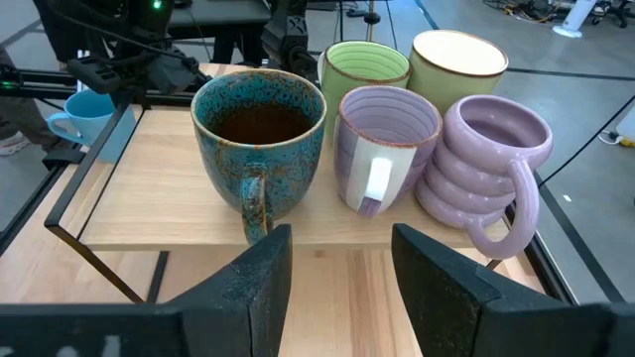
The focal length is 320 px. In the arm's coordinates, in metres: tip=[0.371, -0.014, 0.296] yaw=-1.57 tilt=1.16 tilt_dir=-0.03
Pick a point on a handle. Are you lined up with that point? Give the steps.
Handle: at (501, 249)
Going straight down, the gripper lands: below the image
Offset right in the image ≈ 0.144 m
Offset up in the image ≈ 0.079 m
Image right, in the arm's axes = (cos(yaw), sin(yaw)) = (cos(-1.57), sin(-1.57)) = (0.001, -1.000)
Image up, in the arm's axes = (-sin(yaw), cos(yaw)) = (1.000, 0.001)
Move = offset right × image right + offset up × image up = 0.144 × (0.001, -1.000) + 0.079 × (1.000, 0.001) = (0.079, -0.144) m
Target = tip + move = (0.371, -0.014) + (0.079, -0.144) = (0.450, -0.158) m
Length of the move = √(0.079² + (-0.144)²) = 0.164 m
Lined up (within 0.02 m)? 0.164 ≥ 0.02, so no
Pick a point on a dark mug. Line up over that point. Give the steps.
Dark mug: at (259, 107)
Going straight down, the gripper lands: below the image
Offset right in the image ≈ -0.057 m
Offset up in the image ≈ 0.178 m
Image right, in the arm's axes = (cos(yaw), sin(yaw)) = (cos(-1.57), sin(-1.57)) = (0.001, -1.000)
Image up, in the arm's axes = (-sin(yaw), cos(yaw)) = (1.000, 0.001)
Move = offset right × image right + offset up × image up = -0.057 × (0.001, -1.000) + 0.178 × (1.000, 0.001) = (0.178, 0.057) m
Target = tip + move = (0.371, -0.014) + (0.178, 0.057) = (0.549, 0.043) m
Length of the move = √(0.178² + 0.057²) = 0.187 m
Lined up before the move (within 0.02 m)? 0.187 ≥ 0.02, so no
